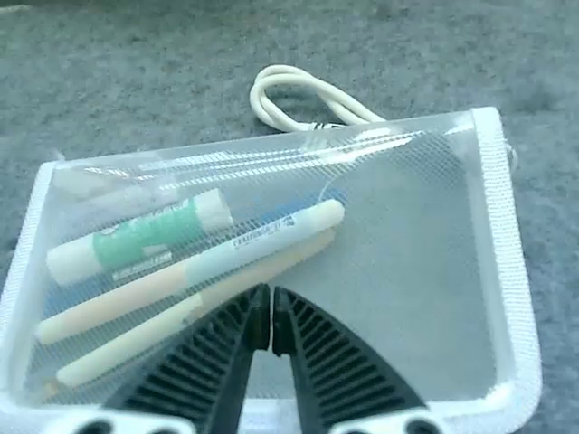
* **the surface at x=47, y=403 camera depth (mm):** 167
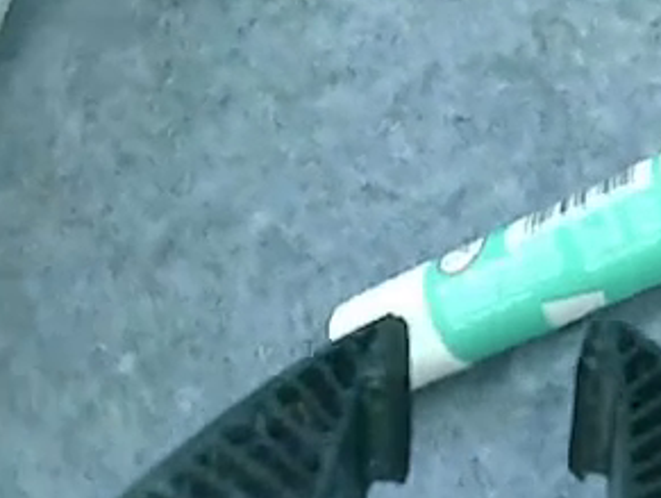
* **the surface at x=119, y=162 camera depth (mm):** 231
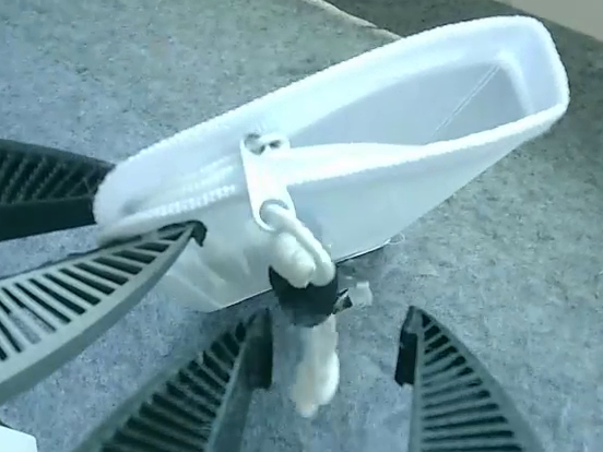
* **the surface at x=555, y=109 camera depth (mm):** 124
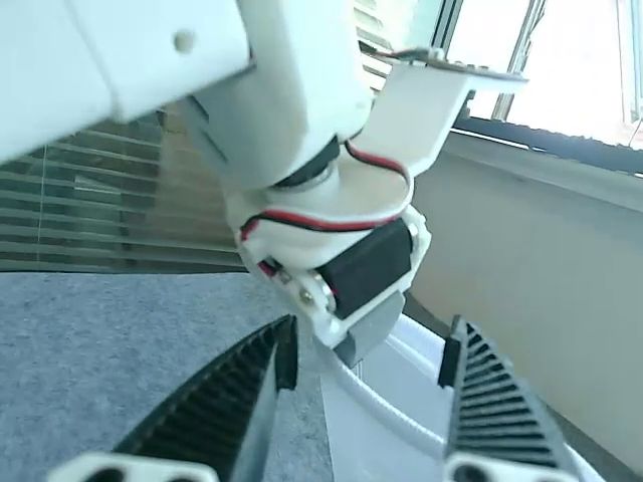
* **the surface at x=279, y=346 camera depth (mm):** 117
